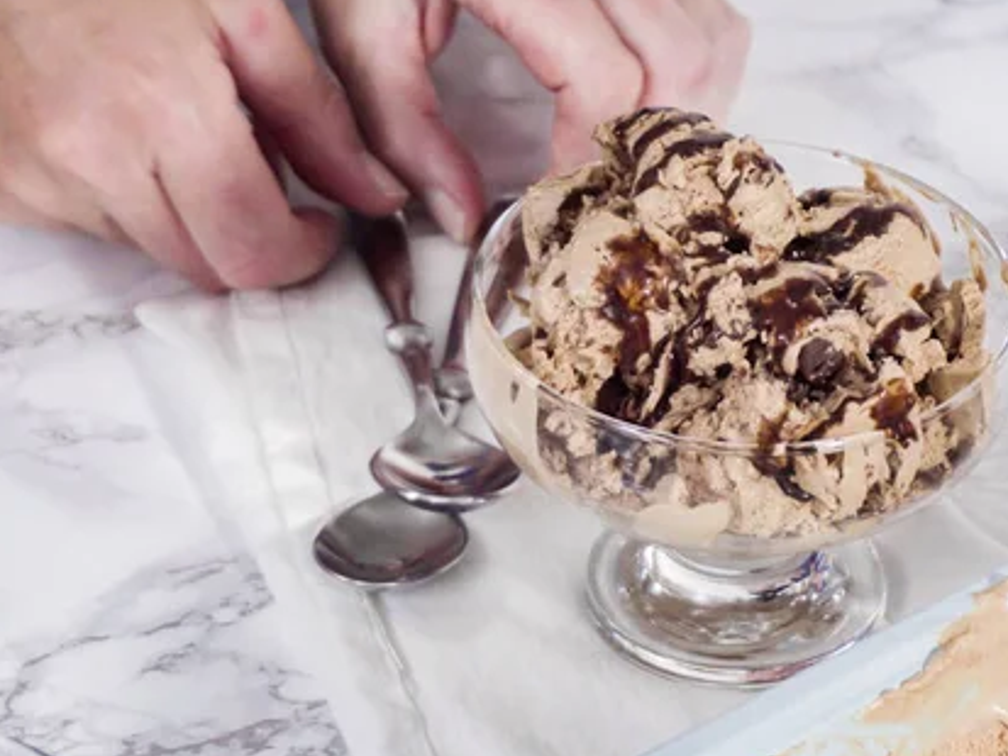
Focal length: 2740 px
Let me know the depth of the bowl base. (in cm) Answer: 54.9 cm.
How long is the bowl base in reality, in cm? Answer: 5.9 cm.
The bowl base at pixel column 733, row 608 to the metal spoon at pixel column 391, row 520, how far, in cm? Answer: 7.4 cm.
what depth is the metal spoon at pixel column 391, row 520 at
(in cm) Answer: 56.5 cm.
